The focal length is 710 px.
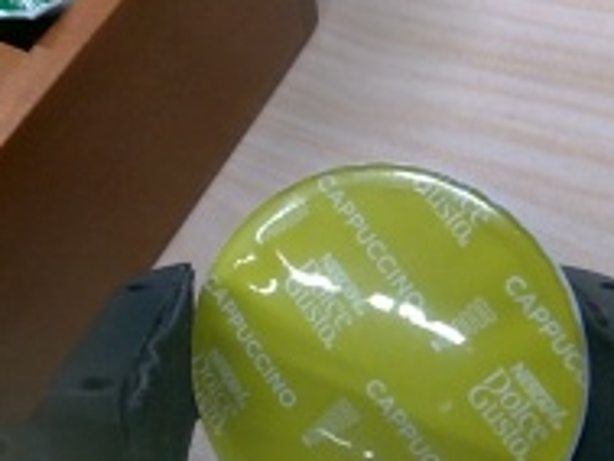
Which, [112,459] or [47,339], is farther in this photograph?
[47,339]

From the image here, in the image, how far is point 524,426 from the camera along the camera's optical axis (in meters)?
0.080

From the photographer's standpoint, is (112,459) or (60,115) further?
(60,115)

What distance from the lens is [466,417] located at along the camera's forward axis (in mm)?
80

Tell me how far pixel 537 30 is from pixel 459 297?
0.330ft

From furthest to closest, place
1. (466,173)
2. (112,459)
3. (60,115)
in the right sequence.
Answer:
(466,173)
(60,115)
(112,459)

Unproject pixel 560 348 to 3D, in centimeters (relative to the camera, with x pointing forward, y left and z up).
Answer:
(8.2, -3.0, -1.4)

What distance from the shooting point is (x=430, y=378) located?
8.1 centimetres

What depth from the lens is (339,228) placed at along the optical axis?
0.288ft

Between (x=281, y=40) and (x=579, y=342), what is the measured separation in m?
0.101

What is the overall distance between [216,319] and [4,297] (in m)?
0.042

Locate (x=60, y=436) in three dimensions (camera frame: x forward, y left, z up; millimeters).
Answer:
(66, 24, -20)

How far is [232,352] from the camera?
0.289ft

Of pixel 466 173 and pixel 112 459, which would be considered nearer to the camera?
pixel 112 459

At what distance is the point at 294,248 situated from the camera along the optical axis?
3.47 inches

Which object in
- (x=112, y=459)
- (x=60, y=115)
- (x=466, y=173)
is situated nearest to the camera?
(x=112, y=459)

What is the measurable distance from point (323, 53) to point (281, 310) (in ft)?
0.315

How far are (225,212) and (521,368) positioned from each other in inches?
3.31

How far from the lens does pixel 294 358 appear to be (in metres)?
0.085

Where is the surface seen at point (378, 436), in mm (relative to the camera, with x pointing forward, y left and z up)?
(81, -8, -24)

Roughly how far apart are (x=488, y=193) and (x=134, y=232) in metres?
0.071

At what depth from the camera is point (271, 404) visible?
0.085 meters

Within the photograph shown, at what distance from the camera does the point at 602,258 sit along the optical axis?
133 millimetres
